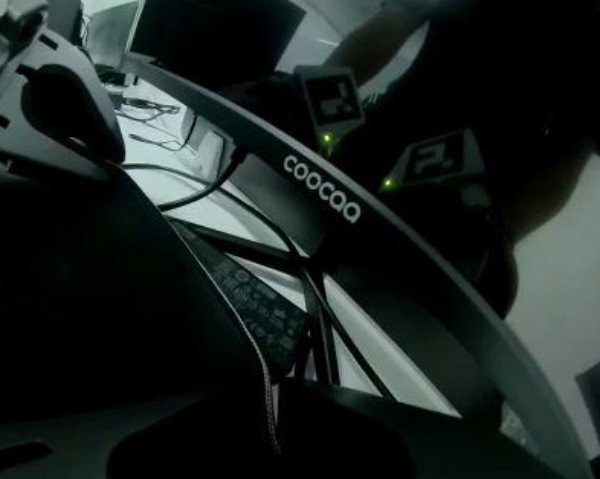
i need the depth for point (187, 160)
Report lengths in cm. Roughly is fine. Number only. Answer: 30
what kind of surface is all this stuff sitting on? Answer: it's sitting on a white surface, like a desk or tabletop.
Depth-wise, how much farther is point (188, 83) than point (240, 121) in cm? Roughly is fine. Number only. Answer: 2
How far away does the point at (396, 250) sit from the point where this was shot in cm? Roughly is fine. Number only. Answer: 9
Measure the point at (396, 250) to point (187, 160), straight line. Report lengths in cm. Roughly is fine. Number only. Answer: 32
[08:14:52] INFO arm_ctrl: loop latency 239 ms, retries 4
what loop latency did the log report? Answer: 239 ms
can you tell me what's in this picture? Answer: it's a dark, tilted view of a coocaa screen on a white surface with black cables and a black power brick behind its frame, and a reflection in the glossy screen of someone's arms and two devices with square black-and-white markers and green lights.
